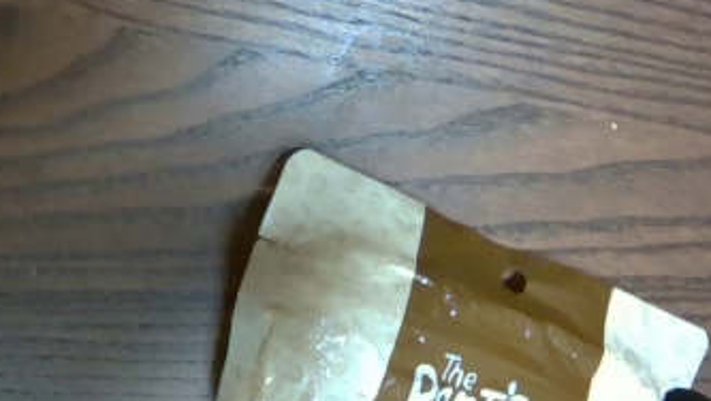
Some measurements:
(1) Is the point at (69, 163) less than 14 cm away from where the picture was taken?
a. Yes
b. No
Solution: b. No
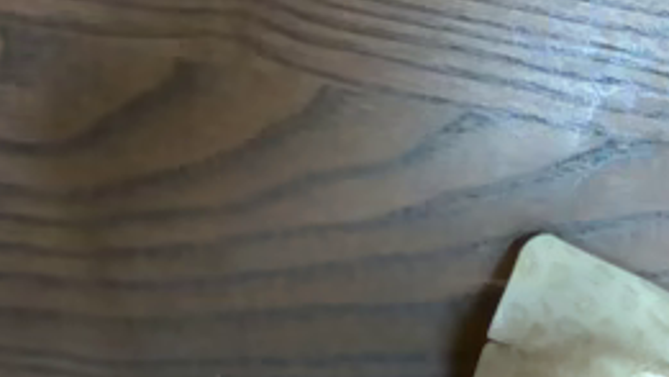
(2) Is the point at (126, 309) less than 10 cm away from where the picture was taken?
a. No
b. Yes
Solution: a. No
